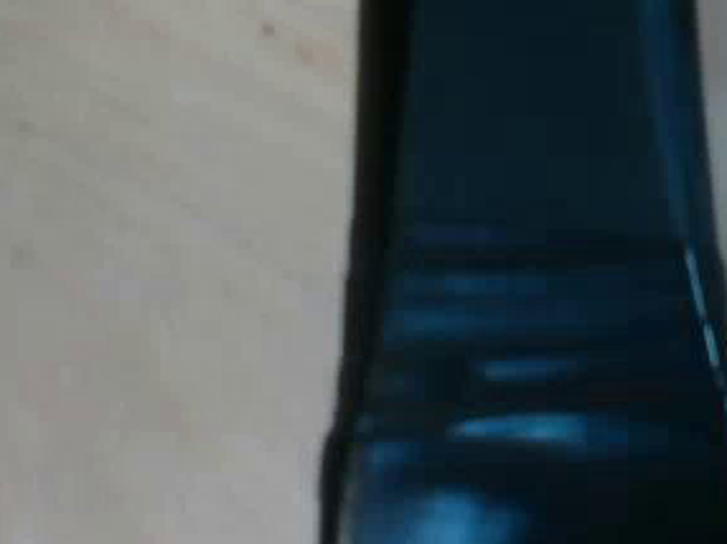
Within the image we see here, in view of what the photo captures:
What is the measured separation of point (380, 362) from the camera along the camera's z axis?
9.1 centimetres

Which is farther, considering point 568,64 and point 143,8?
point 143,8

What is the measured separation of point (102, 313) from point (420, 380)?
0.300 feet

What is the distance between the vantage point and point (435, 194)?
9.3 centimetres

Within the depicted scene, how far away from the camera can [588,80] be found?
95mm

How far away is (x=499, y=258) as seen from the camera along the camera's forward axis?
9.2cm

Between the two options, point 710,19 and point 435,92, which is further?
point 710,19

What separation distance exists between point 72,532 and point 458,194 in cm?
9.0

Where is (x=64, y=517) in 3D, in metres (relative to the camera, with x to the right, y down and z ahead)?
(-0.032, 0.026, 0.169)

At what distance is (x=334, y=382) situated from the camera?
170 millimetres

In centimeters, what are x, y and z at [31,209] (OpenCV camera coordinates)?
(-3.7, -0.7, 18.2)

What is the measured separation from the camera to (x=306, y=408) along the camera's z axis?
6.67 inches

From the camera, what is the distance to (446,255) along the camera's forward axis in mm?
92

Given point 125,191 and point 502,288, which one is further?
point 125,191

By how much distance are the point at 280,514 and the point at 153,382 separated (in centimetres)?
2.1

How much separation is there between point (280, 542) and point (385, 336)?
0.256ft

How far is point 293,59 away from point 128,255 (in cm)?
3.0

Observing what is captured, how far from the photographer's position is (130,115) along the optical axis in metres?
0.184

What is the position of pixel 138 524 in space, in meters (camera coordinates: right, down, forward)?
(-0.024, 0.027, 0.168)

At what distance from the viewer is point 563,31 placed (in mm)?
96
